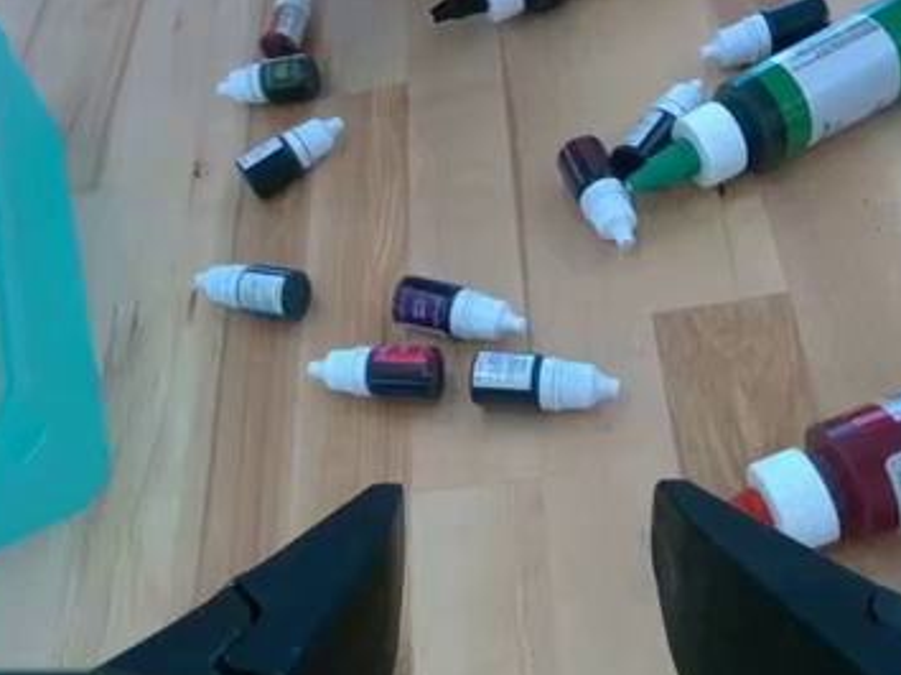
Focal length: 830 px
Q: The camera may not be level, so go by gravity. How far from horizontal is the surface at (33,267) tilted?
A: About 83°
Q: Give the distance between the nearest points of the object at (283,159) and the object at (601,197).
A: About 4.0 inches
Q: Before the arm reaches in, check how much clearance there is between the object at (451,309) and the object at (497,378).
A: About 0.5 inches
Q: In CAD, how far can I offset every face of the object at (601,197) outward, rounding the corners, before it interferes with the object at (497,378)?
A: About 2.1 inches
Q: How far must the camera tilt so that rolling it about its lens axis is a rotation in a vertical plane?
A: About 55°
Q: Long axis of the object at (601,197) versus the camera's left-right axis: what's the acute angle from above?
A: About 73°
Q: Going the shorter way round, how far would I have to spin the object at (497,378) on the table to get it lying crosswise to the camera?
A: About 11°
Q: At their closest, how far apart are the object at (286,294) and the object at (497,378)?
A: About 3.2 inches
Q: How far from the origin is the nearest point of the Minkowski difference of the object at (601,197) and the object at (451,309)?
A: About 1.8 inches
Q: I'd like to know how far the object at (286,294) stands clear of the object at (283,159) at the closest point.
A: About 1.7 inches
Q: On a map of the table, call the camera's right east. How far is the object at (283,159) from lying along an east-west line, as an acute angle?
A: About 32°
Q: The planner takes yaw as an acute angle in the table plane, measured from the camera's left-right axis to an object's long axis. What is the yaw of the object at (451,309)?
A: About 20°
